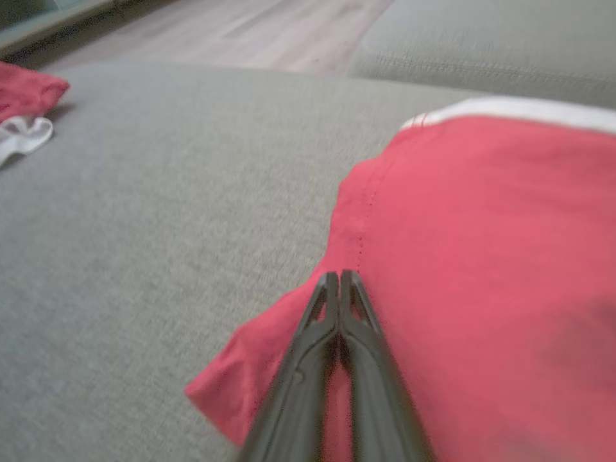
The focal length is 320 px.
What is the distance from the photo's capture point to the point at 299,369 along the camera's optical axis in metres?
0.069

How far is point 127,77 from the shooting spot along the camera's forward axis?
0.326 m

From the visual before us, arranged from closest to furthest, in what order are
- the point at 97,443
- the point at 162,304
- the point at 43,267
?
the point at 97,443
the point at 162,304
the point at 43,267

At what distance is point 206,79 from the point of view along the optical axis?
0.298 m

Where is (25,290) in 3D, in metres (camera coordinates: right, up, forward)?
(-0.127, -0.027, 0.147)

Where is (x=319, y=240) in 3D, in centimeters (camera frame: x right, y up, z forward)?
(0.5, -0.4, 13.5)

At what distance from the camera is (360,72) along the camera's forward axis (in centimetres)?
41.8

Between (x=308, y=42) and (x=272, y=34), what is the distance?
0.726 ft

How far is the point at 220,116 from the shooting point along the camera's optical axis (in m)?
0.233

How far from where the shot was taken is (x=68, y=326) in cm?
13.0

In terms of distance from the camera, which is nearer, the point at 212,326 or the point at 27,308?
the point at 212,326

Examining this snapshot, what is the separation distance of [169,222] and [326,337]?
0.113 m

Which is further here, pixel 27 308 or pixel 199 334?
pixel 27 308

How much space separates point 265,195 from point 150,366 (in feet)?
0.293

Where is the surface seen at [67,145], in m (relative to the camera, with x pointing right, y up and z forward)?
(-0.167, 0.059, 0.236)

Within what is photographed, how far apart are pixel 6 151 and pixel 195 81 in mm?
148

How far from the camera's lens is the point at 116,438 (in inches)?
3.85

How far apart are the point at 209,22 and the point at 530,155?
79.98 inches

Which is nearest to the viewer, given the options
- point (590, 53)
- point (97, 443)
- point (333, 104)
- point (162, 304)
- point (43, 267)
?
point (97, 443)

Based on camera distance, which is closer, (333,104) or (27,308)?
(27,308)

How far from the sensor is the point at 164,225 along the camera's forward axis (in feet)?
0.524

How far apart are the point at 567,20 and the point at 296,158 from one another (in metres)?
0.394

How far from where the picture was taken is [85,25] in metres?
2.077
